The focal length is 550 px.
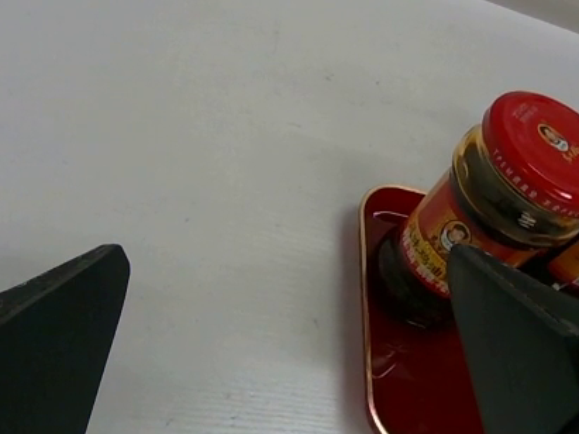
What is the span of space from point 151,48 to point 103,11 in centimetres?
4.7

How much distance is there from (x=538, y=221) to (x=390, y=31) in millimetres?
321

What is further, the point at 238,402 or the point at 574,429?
the point at 238,402

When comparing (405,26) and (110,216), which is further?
(405,26)

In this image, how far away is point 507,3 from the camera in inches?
24.77

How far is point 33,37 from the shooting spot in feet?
1.18

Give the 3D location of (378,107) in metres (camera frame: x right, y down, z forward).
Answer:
(0.070, -0.086, 0.428)

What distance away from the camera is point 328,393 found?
0.933ft

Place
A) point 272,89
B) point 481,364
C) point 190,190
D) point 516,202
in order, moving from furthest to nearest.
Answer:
point 272,89, point 190,190, point 516,202, point 481,364

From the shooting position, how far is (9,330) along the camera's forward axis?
9.3 centimetres

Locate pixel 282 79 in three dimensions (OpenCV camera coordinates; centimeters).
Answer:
(-0.5, -10.4, 41.3)

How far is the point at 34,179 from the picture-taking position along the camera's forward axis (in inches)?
11.90

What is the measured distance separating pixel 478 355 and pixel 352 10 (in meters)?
0.43

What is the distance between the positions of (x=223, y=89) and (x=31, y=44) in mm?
128

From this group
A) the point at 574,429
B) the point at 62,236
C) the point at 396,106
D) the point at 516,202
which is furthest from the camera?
the point at 396,106

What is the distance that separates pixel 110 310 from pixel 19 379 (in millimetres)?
44

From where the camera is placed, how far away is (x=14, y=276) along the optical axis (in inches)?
10.59

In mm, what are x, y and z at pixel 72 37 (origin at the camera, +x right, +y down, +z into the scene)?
(-148, -123, 372)

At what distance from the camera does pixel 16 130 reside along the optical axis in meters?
0.32

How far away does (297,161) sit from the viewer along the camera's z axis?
0.37 metres

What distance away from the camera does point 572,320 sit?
0.293 feet

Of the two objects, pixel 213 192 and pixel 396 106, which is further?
pixel 396 106

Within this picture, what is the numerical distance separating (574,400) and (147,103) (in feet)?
1.06
